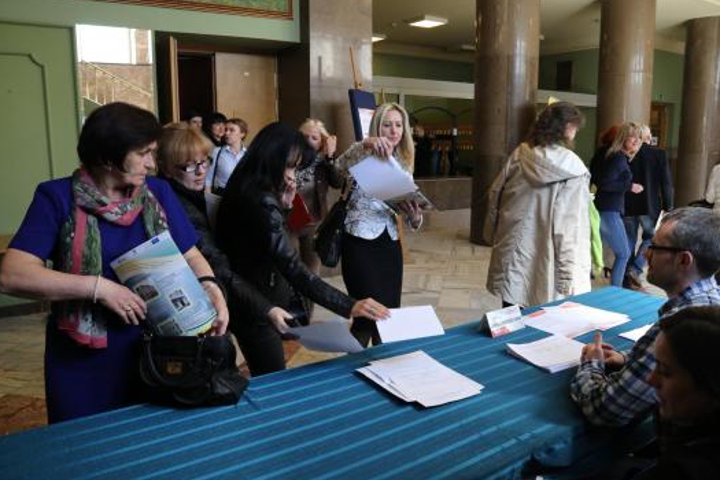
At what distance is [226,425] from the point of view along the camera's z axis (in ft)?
5.00

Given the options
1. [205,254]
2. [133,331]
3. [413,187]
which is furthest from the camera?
[413,187]

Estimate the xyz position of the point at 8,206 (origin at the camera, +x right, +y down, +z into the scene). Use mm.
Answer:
(-3137, -300, 5362)

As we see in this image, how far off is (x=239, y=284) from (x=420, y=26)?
1196 cm

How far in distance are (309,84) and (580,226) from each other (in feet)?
13.8

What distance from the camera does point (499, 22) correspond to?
7.70 metres

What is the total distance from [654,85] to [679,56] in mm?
1354

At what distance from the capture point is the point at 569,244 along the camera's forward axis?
3.35 m

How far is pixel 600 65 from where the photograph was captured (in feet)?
32.0

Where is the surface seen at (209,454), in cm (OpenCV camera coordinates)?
(-35, 50, 139)

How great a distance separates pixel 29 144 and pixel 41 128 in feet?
0.60

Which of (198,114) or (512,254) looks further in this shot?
(198,114)

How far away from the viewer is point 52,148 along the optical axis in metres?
5.48

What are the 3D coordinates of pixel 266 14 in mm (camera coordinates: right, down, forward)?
(-1010, -2445, 6512)

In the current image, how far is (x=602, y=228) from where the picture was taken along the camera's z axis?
530 cm

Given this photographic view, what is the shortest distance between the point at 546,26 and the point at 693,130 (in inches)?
149

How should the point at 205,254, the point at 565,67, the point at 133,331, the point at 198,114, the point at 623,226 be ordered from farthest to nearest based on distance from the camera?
the point at 565,67, the point at 198,114, the point at 623,226, the point at 205,254, the point at 133,331

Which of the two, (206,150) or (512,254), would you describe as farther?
(512,254)

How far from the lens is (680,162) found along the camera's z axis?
40.5 feet

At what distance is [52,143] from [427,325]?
4656 millimetres

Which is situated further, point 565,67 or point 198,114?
point 565,67

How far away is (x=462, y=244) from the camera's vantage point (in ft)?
27.6

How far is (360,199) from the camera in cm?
317
